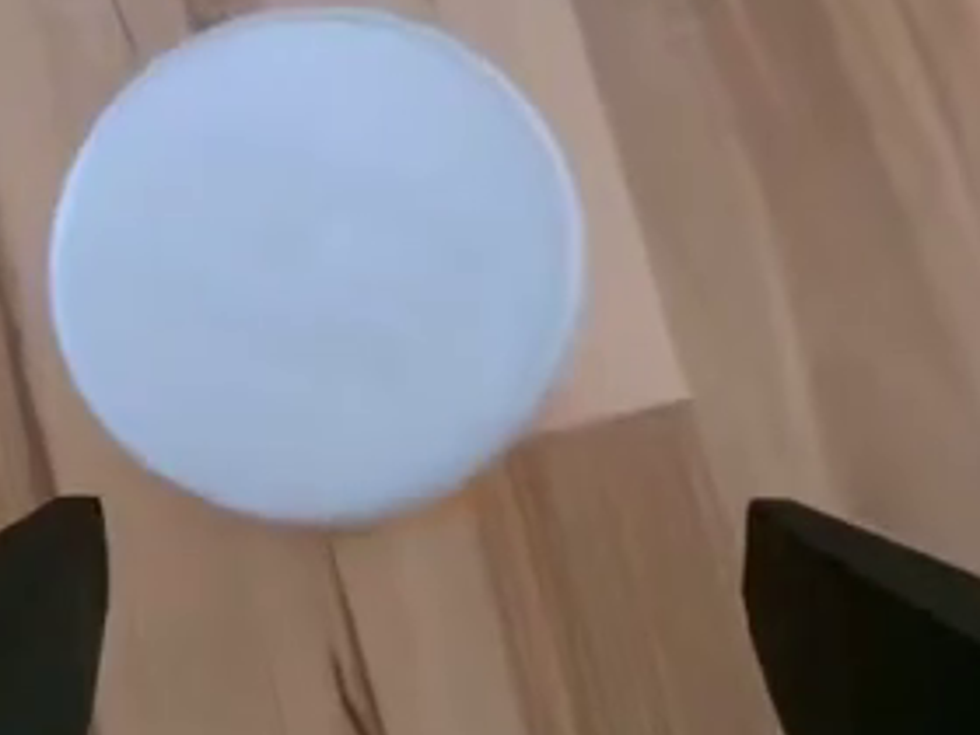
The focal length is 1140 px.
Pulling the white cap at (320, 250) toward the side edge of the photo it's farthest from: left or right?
right
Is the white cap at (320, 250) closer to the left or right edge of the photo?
left
